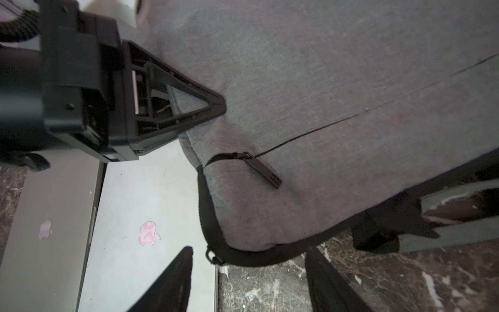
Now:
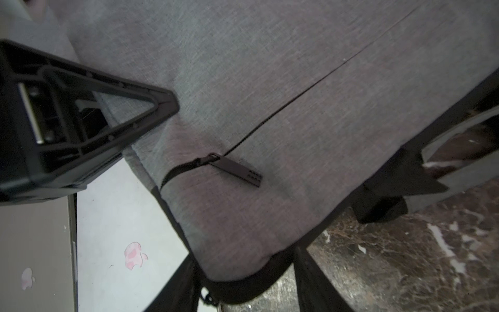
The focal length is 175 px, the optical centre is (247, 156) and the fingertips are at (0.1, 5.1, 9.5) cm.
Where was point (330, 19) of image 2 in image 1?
[363, 73]
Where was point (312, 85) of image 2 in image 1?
[337, 121]
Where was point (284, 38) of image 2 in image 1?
[322, 80]
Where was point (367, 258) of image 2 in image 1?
[361, 289]
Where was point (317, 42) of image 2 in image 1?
[348, 89]
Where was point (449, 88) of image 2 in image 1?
[453, 152]
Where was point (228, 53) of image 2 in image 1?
[275, 81]
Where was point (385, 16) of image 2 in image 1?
[408, 82]
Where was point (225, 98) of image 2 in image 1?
[265, 113]
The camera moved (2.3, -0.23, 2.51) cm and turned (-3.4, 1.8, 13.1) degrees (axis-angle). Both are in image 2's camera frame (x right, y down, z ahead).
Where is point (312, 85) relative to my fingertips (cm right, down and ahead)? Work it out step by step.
In image 1: (337, 121)
Lens distortion: small
Corrected for the turn = (337, 121) rotated by (3.4, -1.8, -13.1) degrees = (320, 92)
Shift in x = 320 - 312 = 8 px, too small to triangulate
Depth ≈ 11.9 cm
Right of the camera ≈ 4.4 cm
Down from the camera ≈ -4.5 cm
Offset = (right, down, depth) - fingertips = (4.4, -4.5, 11.9) - (0.1, 5.1, 9.5) = (4.3, -9.6, 2.4) cm
Would closing now pinch that exact spot? no
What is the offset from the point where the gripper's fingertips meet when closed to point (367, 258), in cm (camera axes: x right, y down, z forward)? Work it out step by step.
In image 1: (361, 289)
Lens distortion: small, but non-square pixels can throw off triangulation
Depth ≈ 16.5 cm
Right of the camera ≈ 11.3 cm
Down from the camera ≈ 9.0 cm
Offset = (right, down, depth) - fingertips = (11.3, 9.0, 16.5) - (0.1, 5.1, 9.5) = (11.2, 3.9, 7.0) cm
Would closing now pinch that exact spot? no
